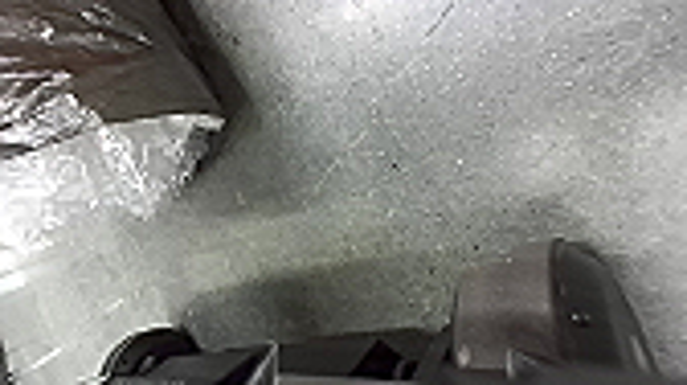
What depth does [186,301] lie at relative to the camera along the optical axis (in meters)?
0.586

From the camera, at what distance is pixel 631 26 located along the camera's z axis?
0.210 m

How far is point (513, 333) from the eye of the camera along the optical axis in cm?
17.0

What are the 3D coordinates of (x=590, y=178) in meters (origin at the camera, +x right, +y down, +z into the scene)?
(0.161, -0.009, 0.239)

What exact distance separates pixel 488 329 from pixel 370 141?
0.189m

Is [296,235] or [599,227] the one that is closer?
[599,227]

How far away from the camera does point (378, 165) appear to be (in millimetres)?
325

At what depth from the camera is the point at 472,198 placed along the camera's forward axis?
0.286m

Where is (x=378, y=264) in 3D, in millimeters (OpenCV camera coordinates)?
(34, 69, 352)

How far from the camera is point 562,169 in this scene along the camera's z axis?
0.247 meters

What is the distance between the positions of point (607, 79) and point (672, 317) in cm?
15.5

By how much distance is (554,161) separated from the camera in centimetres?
24.9

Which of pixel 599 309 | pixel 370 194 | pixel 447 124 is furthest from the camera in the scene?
pixel 370 194

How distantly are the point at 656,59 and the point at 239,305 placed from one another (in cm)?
49.2

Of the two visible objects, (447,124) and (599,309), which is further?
(447,124)

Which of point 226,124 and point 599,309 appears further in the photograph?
point 226,124

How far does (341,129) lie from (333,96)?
0.030 m

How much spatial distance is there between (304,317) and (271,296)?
0.053 metres

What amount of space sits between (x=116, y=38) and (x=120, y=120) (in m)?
0.070

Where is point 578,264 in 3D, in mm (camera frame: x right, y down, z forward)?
(125, 38, 196)

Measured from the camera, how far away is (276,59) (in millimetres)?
357

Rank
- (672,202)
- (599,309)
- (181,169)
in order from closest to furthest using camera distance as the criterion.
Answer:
(599,309) < (672,202) < (181,169)

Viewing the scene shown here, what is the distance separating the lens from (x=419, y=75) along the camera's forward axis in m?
0.285
